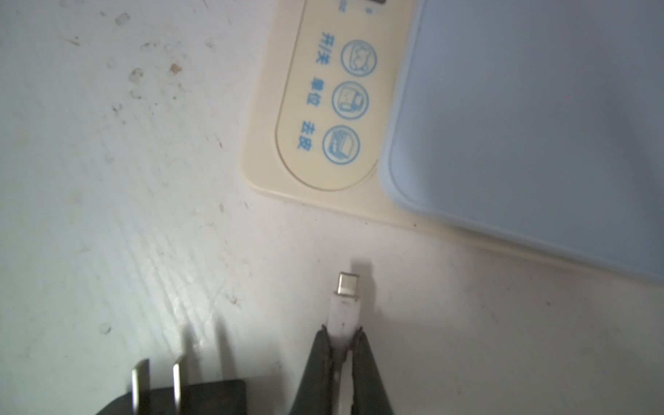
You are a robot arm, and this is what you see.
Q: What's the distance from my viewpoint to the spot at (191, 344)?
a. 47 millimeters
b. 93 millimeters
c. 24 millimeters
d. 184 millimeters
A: b
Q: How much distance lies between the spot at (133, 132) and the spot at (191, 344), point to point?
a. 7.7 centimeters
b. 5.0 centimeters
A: a
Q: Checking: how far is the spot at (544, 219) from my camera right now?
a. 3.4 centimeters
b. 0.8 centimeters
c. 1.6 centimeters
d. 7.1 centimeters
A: d
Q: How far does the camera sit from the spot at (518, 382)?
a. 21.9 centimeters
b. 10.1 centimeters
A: b
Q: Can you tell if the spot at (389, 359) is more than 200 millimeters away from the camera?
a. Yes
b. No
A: b
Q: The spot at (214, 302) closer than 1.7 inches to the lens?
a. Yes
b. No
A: b
